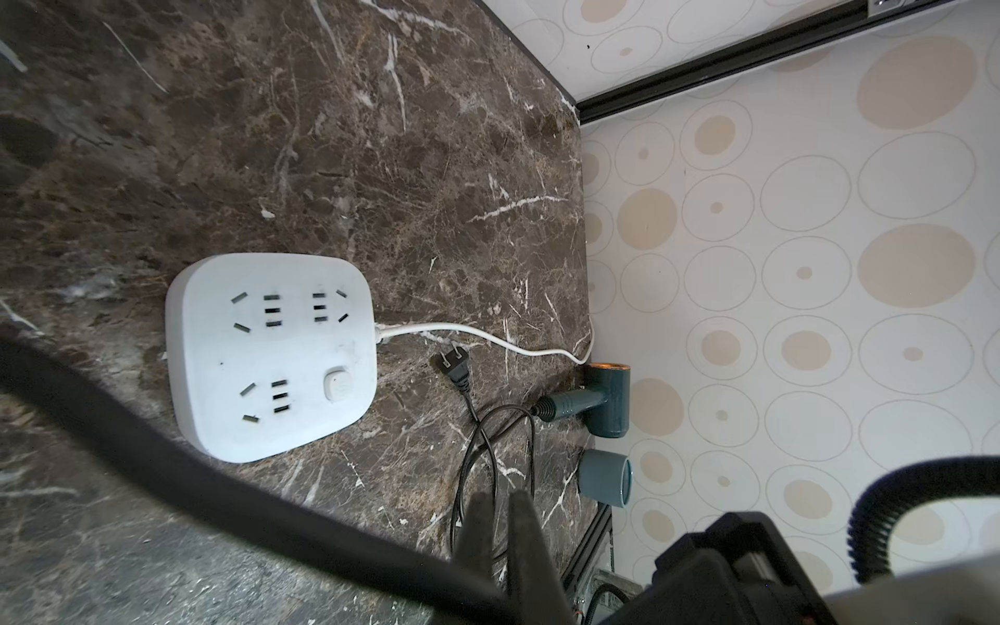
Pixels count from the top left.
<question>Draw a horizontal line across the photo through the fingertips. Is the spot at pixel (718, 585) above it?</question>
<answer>no</answer>
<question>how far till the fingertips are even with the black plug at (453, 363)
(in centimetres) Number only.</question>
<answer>20.4</answer>
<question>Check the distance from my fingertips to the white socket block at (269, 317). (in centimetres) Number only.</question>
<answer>15.1</answer>
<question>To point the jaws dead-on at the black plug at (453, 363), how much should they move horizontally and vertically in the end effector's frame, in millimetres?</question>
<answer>38 left / 95 down</answer>
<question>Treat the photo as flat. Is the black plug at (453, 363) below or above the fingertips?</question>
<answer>above</answer>
